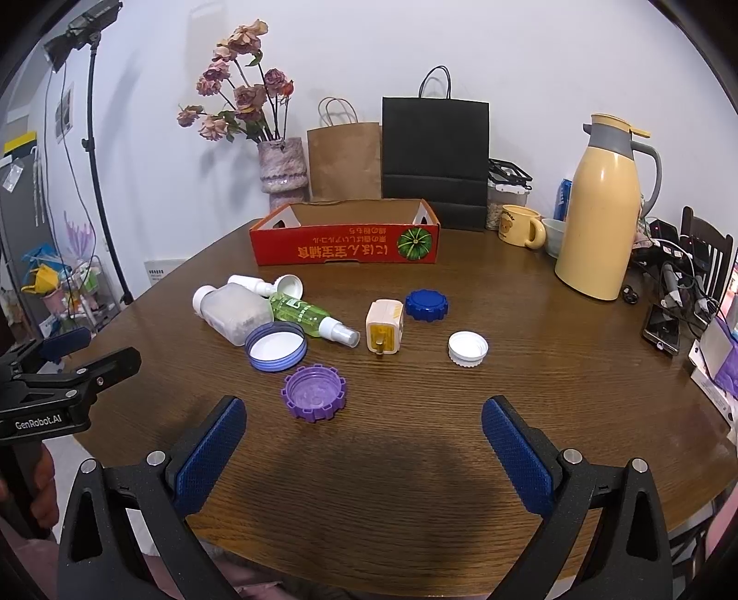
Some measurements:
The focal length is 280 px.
1. Picture this frame reflected across its horizontal center line. On which side of the wide blue lid, left or right, does the white cap at pixel column 467, row 349 land?
right
2. Does a tool sliding straight from the white cap at pixel column 467, row 349 to the wide blue lid move toward the image's left edge?
yes
